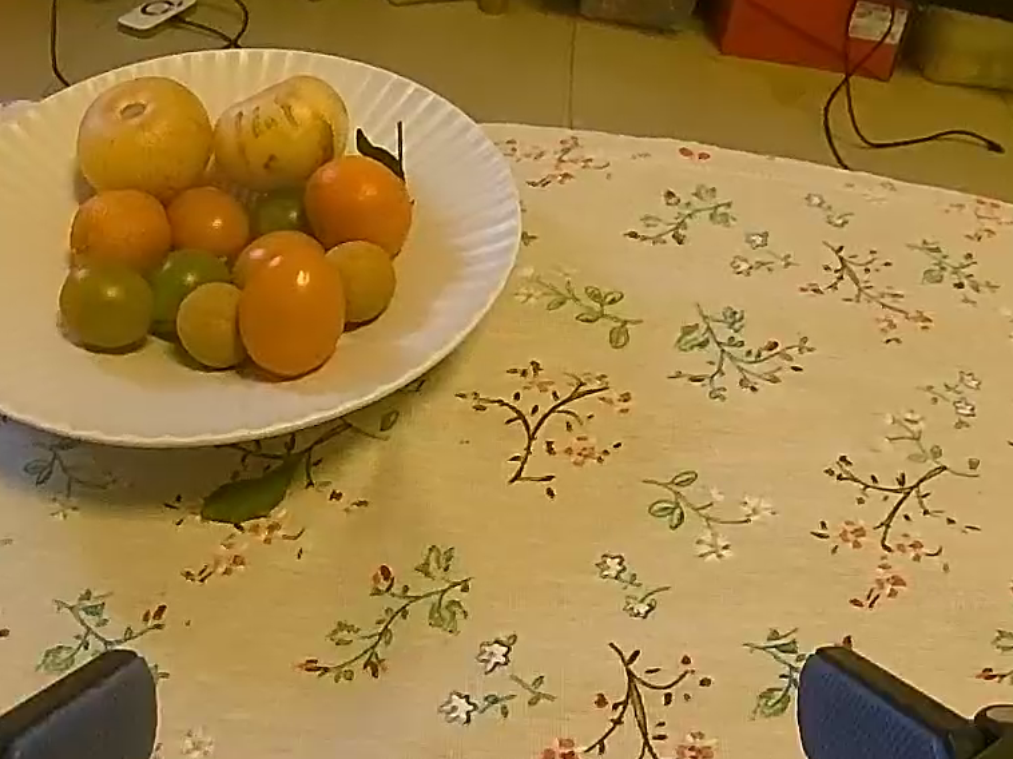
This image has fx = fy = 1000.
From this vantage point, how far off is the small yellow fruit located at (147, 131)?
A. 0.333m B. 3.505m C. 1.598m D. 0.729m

A.

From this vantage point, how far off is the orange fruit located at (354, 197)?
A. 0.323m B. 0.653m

A.

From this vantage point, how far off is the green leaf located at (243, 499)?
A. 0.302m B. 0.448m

A.

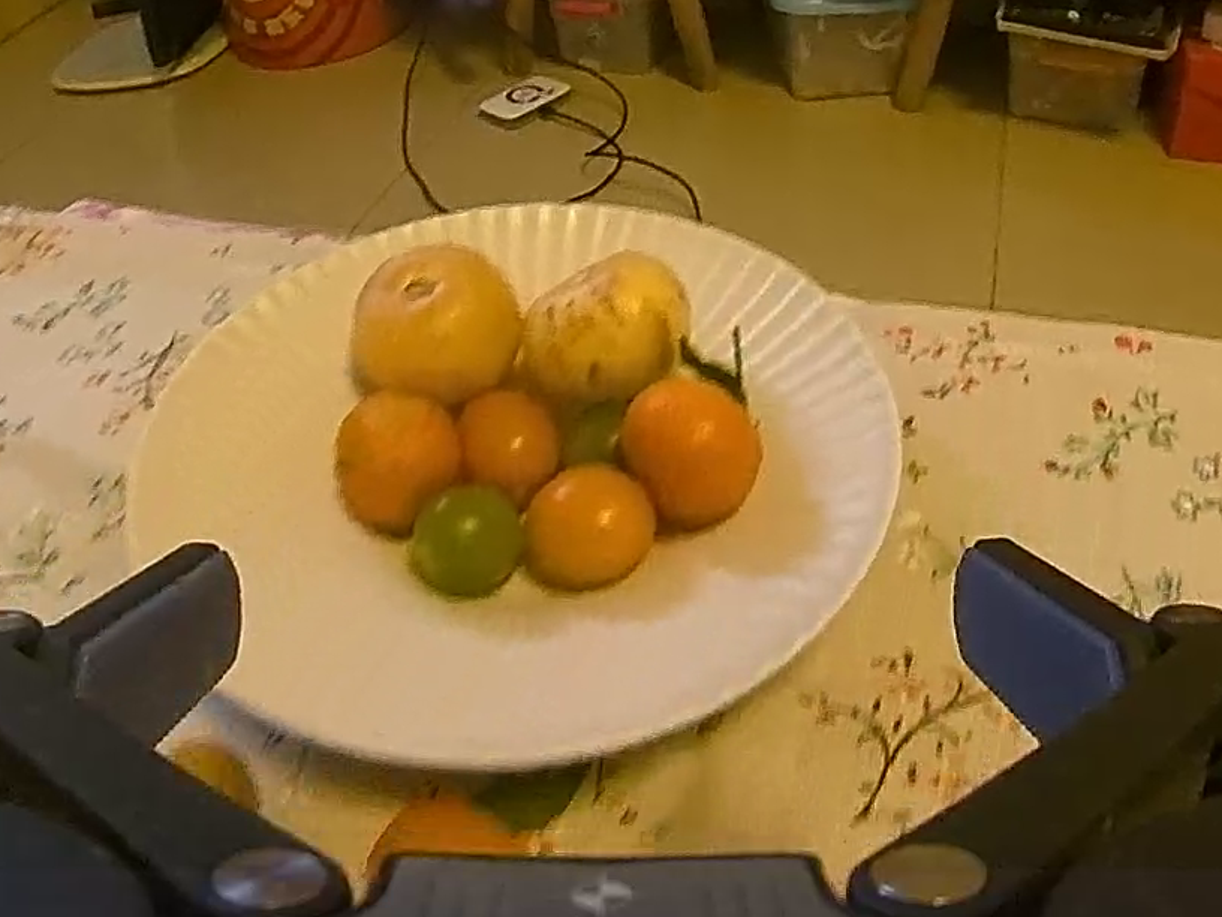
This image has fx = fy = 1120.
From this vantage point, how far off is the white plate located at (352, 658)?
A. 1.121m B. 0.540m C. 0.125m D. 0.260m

D.

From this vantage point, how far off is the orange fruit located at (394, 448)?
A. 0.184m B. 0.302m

B.

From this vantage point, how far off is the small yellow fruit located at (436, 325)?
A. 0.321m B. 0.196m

A.

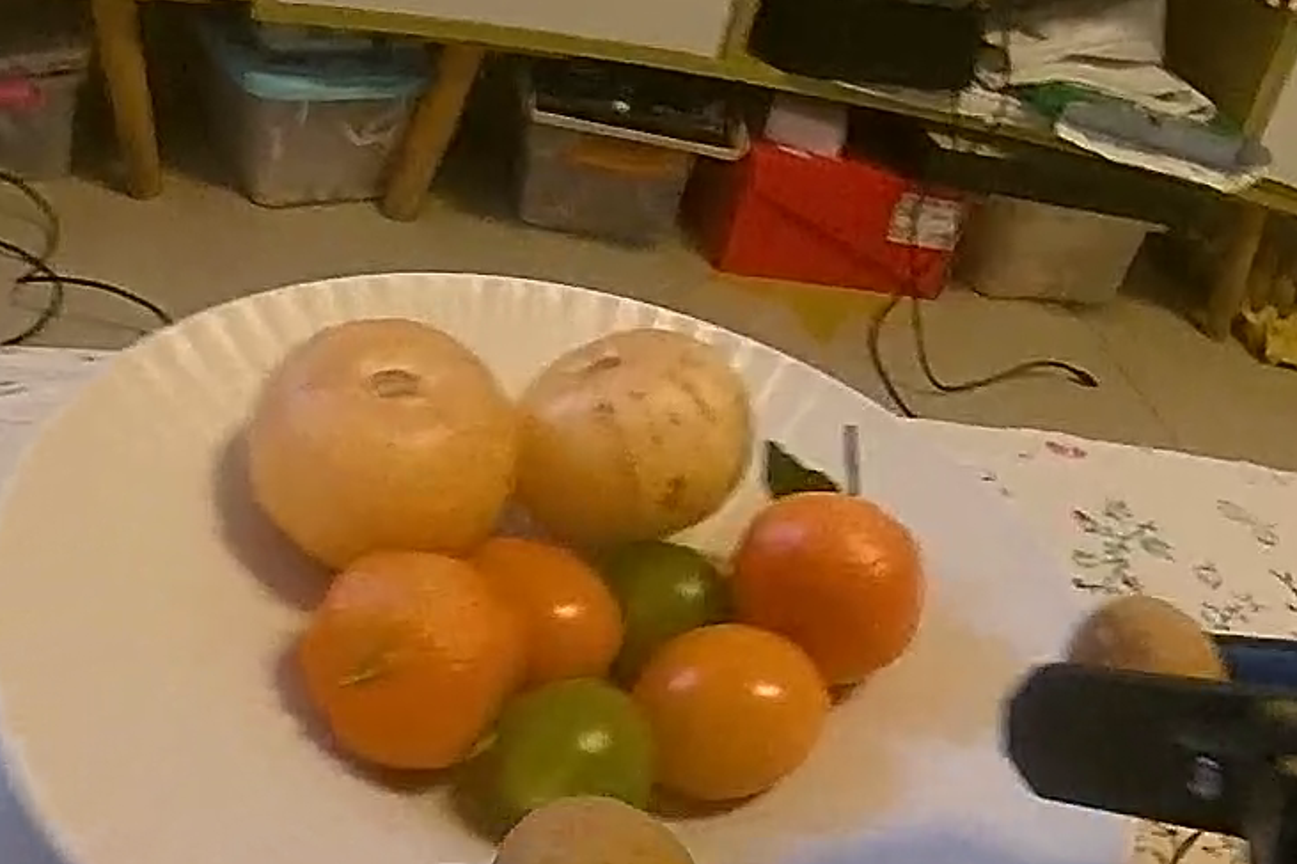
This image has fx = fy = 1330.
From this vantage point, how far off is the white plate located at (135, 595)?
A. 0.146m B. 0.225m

B.

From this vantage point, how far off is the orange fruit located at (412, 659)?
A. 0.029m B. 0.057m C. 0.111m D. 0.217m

D.

